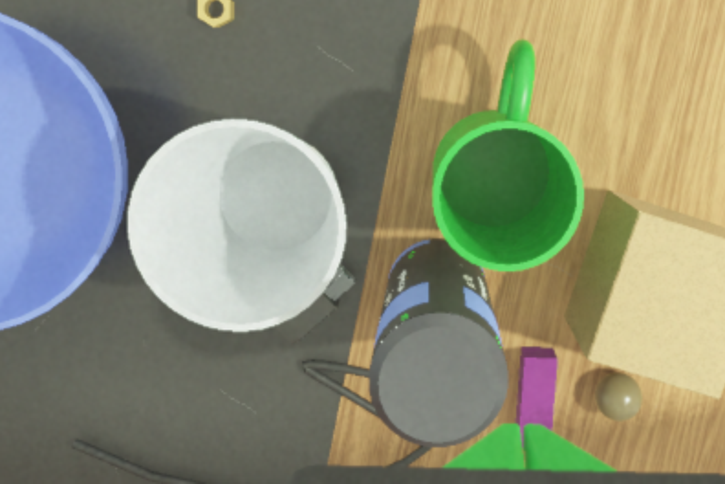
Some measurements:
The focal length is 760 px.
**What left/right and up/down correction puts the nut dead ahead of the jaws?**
Needs 146 mm to the left and 88 mm up to point at the nut.

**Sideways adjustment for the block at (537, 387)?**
25 mm to the right to line up with the block at (537, 387).

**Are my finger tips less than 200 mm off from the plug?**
no

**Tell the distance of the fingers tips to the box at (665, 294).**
It measures 231 mm.

